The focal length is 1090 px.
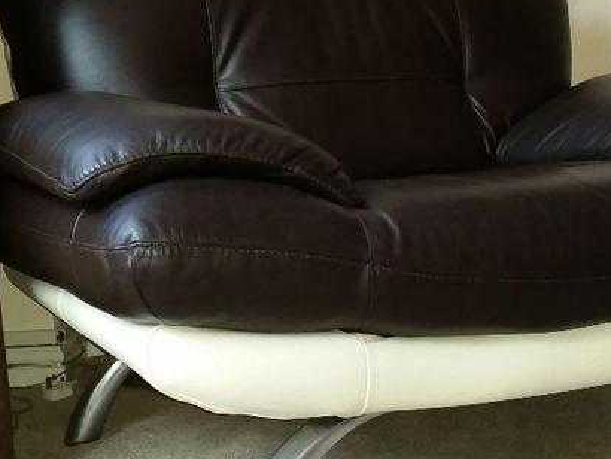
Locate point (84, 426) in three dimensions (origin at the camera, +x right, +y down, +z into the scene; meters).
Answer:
(-0.36, 0.32, 1.84)

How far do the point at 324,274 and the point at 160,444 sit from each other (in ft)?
2.49

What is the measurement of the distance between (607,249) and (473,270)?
0.18m

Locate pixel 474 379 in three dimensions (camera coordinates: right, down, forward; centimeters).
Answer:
(20, 18, 128)

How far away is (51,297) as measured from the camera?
1518 millimetres

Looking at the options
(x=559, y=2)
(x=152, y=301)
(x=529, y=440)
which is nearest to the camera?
(x=152, y=301)

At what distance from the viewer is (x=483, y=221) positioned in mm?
1251

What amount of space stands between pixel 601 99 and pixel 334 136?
0.46m

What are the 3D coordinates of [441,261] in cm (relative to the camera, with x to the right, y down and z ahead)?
(15, 4, 121)

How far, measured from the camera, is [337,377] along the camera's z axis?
3.94ft

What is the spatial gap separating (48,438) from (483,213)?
0.95m

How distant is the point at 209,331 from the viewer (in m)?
1.19

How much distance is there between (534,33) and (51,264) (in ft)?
3.78

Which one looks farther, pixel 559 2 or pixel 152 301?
pixel 559 2

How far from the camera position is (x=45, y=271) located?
4.51ft

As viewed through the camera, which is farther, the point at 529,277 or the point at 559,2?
the point at 559,2

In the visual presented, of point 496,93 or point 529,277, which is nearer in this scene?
point 529,277

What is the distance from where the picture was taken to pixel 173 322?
116 centimetres

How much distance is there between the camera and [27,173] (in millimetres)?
1367

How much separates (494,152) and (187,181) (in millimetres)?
934

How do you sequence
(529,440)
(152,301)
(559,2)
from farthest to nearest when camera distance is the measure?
1. (559,2)
2. (529,440)
3. (152,301)

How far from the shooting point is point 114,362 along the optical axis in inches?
73.9

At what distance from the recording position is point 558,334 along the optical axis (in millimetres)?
1334
